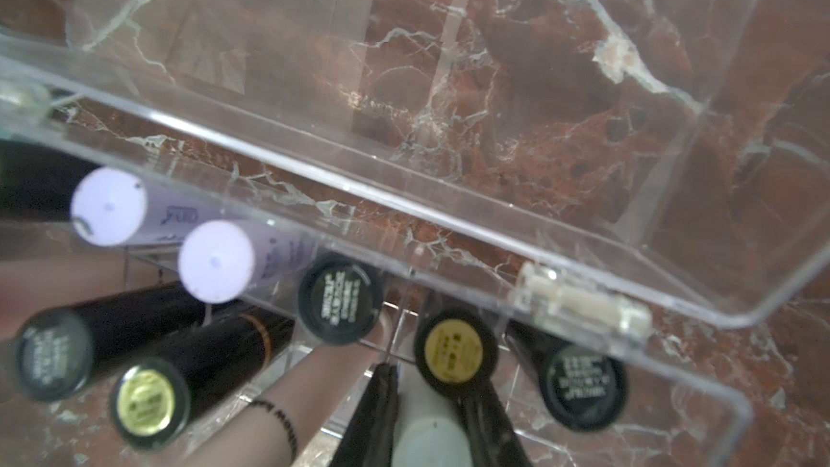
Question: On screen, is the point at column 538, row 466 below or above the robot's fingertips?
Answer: Below

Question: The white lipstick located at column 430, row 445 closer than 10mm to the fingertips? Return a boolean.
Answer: False

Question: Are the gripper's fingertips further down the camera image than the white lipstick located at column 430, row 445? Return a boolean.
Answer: False

